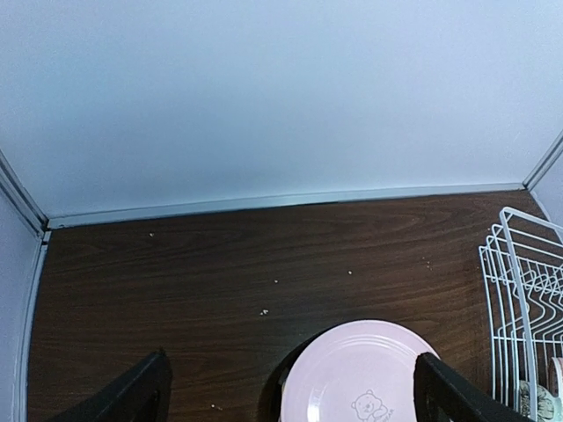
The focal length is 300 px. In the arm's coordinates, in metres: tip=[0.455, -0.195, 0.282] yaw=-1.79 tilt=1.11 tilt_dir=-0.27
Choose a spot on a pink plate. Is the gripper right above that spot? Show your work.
Pink plate: pixel (350, 375)
Going straight down, the gripper lands at: (266, 407)
Error right in the image ≈ 0.087 m
Error up in the image ≈ 0.033 m
Image right, in the arm's axes = (cos(yaw), sin(yaw)) = (cos(-1.79), sin(-1.79)) = (-0.217, -0.976)
Image up, in the arm's axes = (-sin(yaw), cos(yaw)) = (0.976, -0.217)
Move = error right · image right + error up · image up = 0.087 · (-0.217, -0.976) + 0.033 · (0.976, -0.217) = (0.013, -0.092) m
Target = tip + move = (0.455, -0.195) + (0.013, -0.092) = (0.468, -0.287) m
Length of the move = √(0.013² + (-0.092)²) = 0.093 m
Lined up (within 0.02 m)? 0.093 ≥ 0.02, so no
